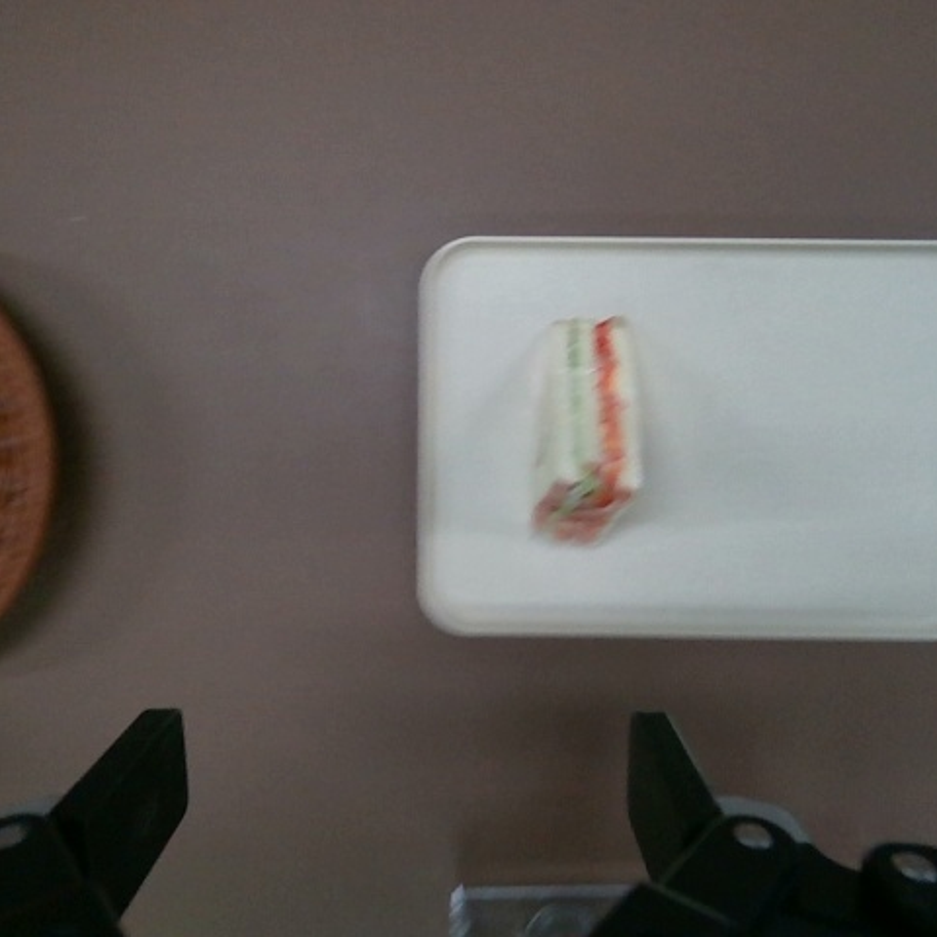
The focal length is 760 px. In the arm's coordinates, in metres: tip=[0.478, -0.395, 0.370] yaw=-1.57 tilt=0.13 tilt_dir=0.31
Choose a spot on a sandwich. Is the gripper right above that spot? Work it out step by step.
Sandwich: pixel (582, 428)
Where the gripper would land: (471, 534)
Gap right in the picture: about 0.067 m
Gap up in the picture: about 0.069 m
Picture right, in the arm's axes = (cos(yaw), sin(yaw)) = (cos(-1.57), sin(-1.57)) = (0.001, -1.000)
Picture up, in the arm's axes = (-sin(yaw), cos(yaw)) = (1.000, 0.001)
Move = gap right * picture right + gap up * picture up = 0.067 * (0.001, -1.000) + 0.069 * (1.000, 0.001) = (0.069, -0.067) m
Target = tip + move = (0.478, -0.395) + (0.069, -0.067) = (0.547, -0.462) m
Length of the move = sqrt(0.069^2 + (-0.067)^2) = 0.096 m
Lined up (within 0.02 m)? 0.096 >= 0.02, so no
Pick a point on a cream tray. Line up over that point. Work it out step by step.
Cream tray: pixel (816, 449)
Where the gripper would land: (471, 534)
Gap right in the picture: about 0.233 m
Gap up in the picture: about 0.055 m
Picture right, in the arm's axes = (cos(yaw), sin(yaw)) = (cos(-1.57), sin(-1.57)) = (0.001, -1.000)
Picture up, in the arm's axes = (-sin(yaw), cos(yaw)) = (1.000, 0.001)
Move = gap right * picture right + gap up * picture up = 0.233 * (0.001, -1.000) + 0.055 * (1.000, 0.001) = (0.055, -0.233) m
Target = tip + move = (0.478, -0.395) + (0.055, -0.233) = (0.533, -0.628) m
Length of the move = sqrt(0.055^2 + (-0.233)^2) = 0.239 m
Lined up to begin with (within 0.02 m)? 0.239 >= 0.02, so no
